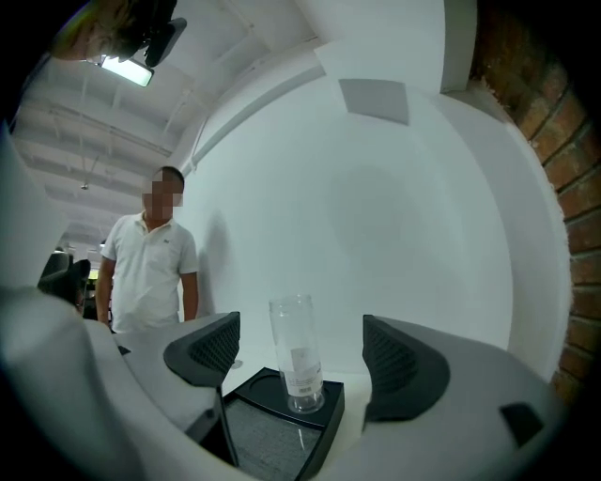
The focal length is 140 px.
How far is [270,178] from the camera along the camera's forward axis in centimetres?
55.6

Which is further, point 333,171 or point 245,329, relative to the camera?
point 245,329

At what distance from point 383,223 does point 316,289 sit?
262 mm

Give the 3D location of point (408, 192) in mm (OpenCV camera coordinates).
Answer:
(289, -131, 320)

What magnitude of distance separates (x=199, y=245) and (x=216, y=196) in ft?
1.040

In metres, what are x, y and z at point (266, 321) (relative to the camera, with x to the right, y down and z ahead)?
(-0.125, 0.292, 0.461)

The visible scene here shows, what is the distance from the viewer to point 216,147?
0.912 meters

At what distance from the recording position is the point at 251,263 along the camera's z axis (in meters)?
0.534

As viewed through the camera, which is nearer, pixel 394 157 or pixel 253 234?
pixel 394 157

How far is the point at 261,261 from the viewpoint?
0.510 m

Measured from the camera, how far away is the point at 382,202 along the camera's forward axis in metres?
0.350

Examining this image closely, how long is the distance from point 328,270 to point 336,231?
0.113 metres

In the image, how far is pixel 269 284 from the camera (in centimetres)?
47.7

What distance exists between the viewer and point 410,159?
0.320 metres

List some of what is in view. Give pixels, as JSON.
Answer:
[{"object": "cup", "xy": [297, 365]}]

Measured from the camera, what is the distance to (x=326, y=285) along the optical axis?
0.389m

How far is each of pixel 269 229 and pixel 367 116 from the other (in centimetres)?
56.4
